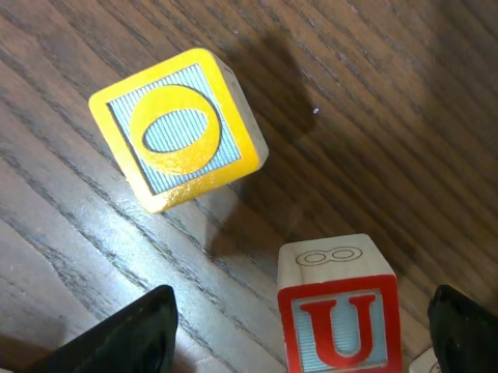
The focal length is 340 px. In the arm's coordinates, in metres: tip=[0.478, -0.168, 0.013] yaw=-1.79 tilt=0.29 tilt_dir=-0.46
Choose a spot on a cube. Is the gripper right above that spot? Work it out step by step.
Cube: pixel (176, 122)
Going straight down, the gripper lands at: (296, 305)
Gap right in the image ≈ -0.028 m
Gap up in the image ≈ 0.051 m
Image right, in the arm's axes = (cos(yaw), sin(yaw)) = (cos(-1.79), sin(-1.79)) = (-0.217, -0.976)
Image up, in the arm's axes = (-sin(yaw), cos(yaw)) = (0.976, -0.217)
Move = gap right * image right + gap up * image up = -0.028 * (-0.217, -0.976) + 0.051 * (0.976, -0.217) = (0.056, 0.016) m
Goal = tip + move = (0.478, -0.168) + (0.056, 0.016) = (0.534, -0.152) m
Length of the move = sqrt(0.056^2 + 0.016^2) = 0.058 m
Lined up (within 0.02 m)? 0.058 >= 0.02, so no
